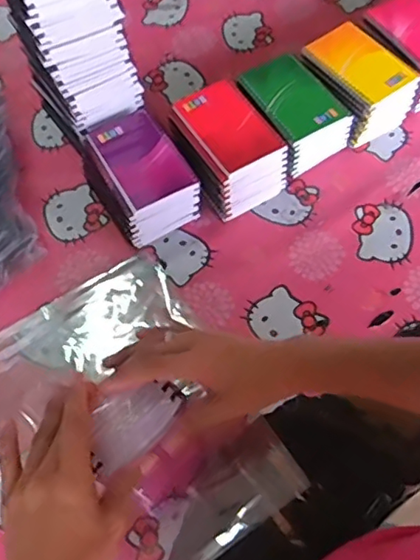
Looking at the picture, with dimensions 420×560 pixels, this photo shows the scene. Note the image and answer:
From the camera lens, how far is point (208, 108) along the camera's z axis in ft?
2.285

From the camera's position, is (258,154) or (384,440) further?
(258,154)

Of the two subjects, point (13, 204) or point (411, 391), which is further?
point (13, 204)

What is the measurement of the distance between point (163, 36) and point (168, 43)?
22mm

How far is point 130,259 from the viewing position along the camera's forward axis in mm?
704

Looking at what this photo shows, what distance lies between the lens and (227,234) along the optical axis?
2.327ft

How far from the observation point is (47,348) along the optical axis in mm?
652

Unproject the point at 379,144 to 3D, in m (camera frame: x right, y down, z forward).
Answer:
(0.233, -0.188, 0.773)

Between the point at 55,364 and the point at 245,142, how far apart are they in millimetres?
334

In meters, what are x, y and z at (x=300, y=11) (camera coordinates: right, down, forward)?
(0.145, -0.433, 0.906)

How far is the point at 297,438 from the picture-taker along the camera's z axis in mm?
593

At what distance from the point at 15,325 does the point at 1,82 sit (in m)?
0.411

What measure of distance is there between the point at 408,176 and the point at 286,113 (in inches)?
7.31

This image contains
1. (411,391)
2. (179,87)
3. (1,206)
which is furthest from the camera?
(179,87)

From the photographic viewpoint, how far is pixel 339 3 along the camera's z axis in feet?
2.992

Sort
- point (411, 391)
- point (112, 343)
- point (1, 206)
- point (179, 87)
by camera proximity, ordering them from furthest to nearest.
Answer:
point (179, 87)
point (1, 206)
point (112, 343)
point (411, 391)

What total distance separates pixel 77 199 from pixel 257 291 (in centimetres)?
26.8

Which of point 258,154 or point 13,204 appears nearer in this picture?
point 258,154

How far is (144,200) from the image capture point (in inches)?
26.86

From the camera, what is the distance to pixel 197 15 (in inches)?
35.62

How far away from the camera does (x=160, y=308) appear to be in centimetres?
65.8

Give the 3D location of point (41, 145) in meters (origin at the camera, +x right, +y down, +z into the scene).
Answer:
(-0.232, -0.185, 0.792)

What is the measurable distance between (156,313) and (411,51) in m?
0.485
